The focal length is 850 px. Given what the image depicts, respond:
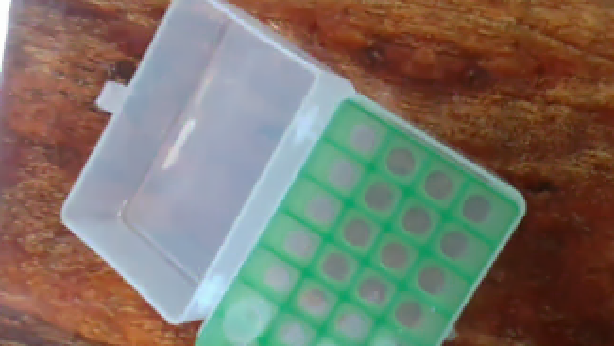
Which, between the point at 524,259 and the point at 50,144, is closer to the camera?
the point at 524,259

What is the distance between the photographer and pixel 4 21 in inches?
19.59

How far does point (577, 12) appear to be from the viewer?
0.443 meters

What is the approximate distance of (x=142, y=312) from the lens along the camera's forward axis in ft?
1.643

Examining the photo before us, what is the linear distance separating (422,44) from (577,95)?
88 mm

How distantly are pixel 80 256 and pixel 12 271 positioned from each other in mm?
41

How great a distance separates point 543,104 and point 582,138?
0.028 meters

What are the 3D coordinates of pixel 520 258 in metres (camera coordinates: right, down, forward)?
(0.117, 0.047, 0.460)

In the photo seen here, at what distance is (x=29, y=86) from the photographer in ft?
1.637

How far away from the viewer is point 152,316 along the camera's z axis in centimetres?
50.0

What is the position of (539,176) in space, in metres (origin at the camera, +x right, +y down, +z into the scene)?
(0.126, 0.002, 0.455)

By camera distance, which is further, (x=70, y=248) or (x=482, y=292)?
(x=70, y=248)

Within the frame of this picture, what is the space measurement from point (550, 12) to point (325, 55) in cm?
12.4

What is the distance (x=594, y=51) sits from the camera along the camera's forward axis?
1.455 feet

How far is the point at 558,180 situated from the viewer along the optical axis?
1.486 feet

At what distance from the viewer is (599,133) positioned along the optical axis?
1.466ft

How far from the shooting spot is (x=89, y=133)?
49.6 cm

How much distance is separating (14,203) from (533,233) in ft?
0.962

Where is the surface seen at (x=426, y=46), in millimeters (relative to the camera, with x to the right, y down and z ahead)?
(64, -69, 459)

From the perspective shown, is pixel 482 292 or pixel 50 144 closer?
pixel 482 292

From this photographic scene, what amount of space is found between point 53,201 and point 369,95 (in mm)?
189
